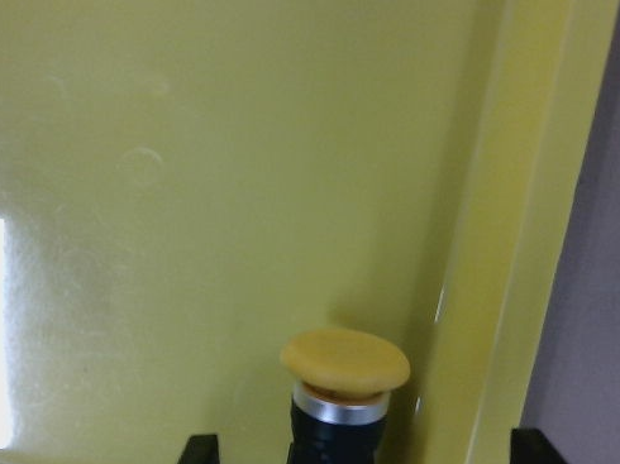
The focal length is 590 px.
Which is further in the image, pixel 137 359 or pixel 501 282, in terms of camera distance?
pixel 137 359

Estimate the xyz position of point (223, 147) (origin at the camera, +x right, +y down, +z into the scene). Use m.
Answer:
(-0.029, -0.028, 0.197)

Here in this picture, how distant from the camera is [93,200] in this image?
0.654 ft

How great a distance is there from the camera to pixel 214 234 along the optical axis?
19.9cm

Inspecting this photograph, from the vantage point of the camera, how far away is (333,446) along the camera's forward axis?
0.546 ft

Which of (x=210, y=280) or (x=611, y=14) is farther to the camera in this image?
(x=210, y=280)

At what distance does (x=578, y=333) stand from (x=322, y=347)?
0.091 meters

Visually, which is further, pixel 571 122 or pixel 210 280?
pixel 210 280

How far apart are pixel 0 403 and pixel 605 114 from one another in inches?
8.97

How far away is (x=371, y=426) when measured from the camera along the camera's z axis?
0.547 ft

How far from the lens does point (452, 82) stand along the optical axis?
0.193 metres

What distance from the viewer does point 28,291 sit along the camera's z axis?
202 millimetres

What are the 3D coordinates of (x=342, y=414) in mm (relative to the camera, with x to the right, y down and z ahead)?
(9, 51, 163)

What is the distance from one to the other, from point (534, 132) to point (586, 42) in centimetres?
2.8

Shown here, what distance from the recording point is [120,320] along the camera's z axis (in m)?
0.202

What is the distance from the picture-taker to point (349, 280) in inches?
7.81

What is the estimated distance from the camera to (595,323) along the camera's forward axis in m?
0.198

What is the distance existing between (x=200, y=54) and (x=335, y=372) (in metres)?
0.111

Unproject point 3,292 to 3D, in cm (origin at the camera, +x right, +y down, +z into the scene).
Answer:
(-10.5, 2.1, 20.2)

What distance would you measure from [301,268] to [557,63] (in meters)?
0.100

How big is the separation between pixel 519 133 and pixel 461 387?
80 mm
